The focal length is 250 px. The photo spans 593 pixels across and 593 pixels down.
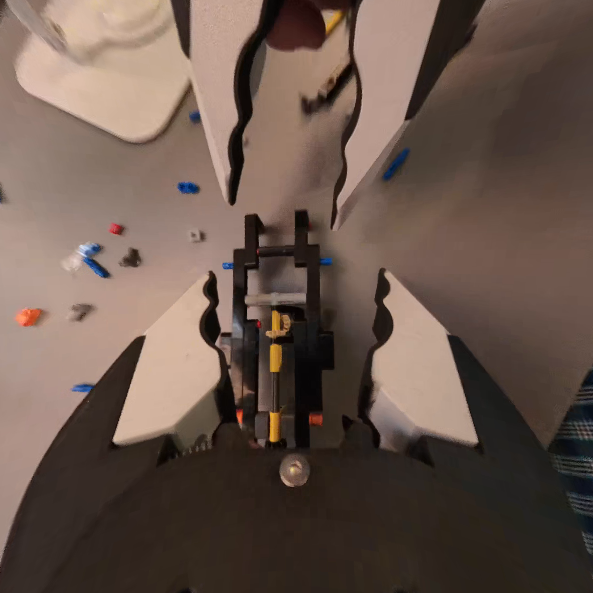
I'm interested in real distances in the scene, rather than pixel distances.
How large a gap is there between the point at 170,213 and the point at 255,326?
0.12m

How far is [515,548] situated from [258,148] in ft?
0.76

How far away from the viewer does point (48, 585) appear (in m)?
0.04

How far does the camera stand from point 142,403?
65 mm

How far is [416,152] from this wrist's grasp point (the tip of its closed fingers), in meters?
0.13

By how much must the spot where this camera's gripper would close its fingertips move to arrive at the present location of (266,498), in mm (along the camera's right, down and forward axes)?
(-6, 52, -106)

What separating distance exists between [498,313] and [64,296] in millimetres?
330

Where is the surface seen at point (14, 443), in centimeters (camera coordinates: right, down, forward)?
(-22.7, 11.8, 20.1)

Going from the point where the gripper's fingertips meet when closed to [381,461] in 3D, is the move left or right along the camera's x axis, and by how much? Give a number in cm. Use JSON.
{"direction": "right", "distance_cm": 1.7}

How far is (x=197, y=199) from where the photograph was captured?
200 millimetres

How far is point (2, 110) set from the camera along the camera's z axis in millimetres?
232

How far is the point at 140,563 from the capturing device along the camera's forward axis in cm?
3.8

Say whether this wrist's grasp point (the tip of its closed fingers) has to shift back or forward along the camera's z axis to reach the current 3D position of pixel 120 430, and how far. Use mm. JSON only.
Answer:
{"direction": "back", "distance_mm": 92}

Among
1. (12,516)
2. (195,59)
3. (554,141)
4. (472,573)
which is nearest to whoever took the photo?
(472,573)

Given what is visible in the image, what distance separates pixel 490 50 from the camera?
0.18 m

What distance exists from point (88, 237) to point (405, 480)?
0.27m

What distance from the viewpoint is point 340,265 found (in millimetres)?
181

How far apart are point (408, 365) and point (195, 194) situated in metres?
0.20

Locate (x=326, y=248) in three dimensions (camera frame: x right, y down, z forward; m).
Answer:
(0.022, -0.035, 0.183)

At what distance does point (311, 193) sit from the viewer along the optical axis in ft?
0.62

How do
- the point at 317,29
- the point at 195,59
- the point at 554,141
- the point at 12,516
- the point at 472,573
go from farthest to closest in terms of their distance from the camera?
1. the point at 12,516
2. the point at 554,141
3. the point at 317,29
4. the point at 195,59
5. the point at 472,573

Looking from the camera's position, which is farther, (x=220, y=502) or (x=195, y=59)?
(x=195, y=59)

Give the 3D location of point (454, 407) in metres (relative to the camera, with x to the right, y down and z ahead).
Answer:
(0.041, 0.029, 0.064)

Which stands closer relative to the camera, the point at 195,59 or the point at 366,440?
the point at 366,440

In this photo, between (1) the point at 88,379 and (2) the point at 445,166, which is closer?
(2) the point at 445,166

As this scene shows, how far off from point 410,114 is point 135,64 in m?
0.25

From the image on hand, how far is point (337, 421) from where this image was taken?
6.78 inches
